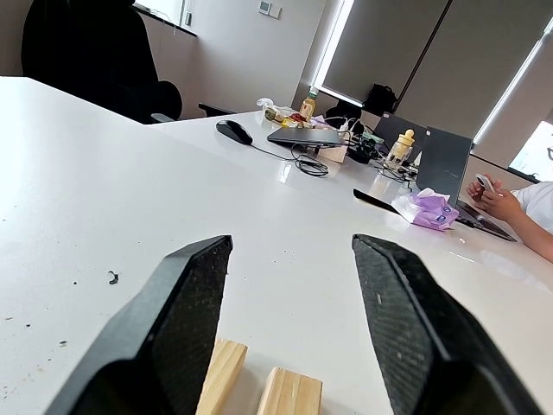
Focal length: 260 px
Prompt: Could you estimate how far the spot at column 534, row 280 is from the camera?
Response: Somewhere near 58.7 centimeters.

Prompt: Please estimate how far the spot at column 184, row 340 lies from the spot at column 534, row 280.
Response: Estimated: 79.0 centimeters.

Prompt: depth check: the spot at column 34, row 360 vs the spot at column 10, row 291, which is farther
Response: The spot at column 10, row 291 is further away.

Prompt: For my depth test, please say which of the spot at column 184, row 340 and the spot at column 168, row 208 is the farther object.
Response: Farther: the spot at column 168, row 208

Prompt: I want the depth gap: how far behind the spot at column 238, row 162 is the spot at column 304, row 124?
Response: Roughly 59.2 centimeters.

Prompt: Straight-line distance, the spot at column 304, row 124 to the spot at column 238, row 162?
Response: Estimated: 69.0 centimeters.

